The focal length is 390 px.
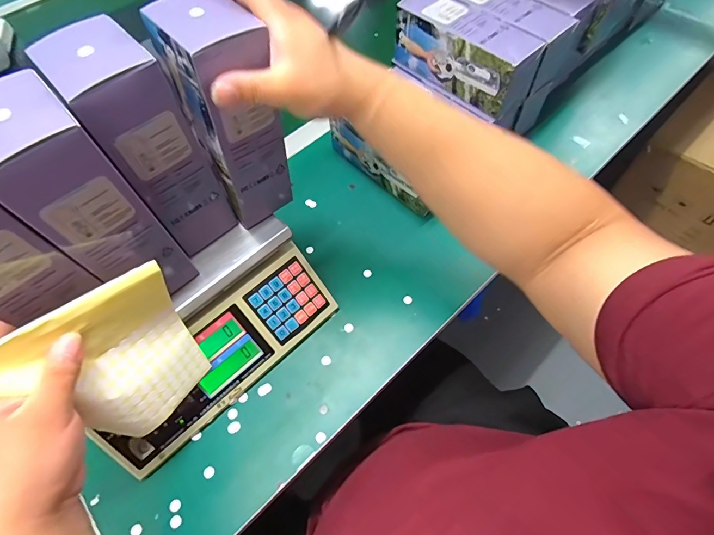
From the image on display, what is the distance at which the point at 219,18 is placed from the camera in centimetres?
30.7

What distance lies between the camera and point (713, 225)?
1014 millimetres

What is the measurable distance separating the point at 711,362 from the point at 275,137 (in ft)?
1.159

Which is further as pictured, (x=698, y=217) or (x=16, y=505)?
(x=698, y=217)

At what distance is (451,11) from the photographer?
51.4 cm

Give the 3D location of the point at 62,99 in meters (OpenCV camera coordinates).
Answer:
(-0.190, -0.108, 0.253)

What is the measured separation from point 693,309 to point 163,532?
475mm

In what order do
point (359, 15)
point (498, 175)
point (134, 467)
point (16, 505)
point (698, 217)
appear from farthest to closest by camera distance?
1. point (359, 15)
2. point (698, 217)
3. point (134, 467)
4. point (498, 175)
5. point (16, 505)

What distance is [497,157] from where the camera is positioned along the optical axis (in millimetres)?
333

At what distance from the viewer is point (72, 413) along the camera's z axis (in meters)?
0.276

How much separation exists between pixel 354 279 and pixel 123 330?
26.3cm

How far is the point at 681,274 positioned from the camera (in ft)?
0.847

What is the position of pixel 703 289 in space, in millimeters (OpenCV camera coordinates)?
(215, 13, 246)

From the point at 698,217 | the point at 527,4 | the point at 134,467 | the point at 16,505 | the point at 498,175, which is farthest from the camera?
the point at 698,217

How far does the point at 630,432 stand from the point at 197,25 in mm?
414

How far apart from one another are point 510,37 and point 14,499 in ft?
2.074

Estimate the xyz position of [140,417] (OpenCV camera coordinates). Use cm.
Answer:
(-19.0, 13.1, 34.7)

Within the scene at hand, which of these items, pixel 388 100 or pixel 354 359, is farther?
pixel 354 359

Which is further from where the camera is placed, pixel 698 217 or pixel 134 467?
pixel 698 217

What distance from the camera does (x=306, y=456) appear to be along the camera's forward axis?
0.413 m

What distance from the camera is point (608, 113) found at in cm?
63.8

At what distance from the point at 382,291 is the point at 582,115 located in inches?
18.57

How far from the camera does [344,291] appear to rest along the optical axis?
1.642 ft
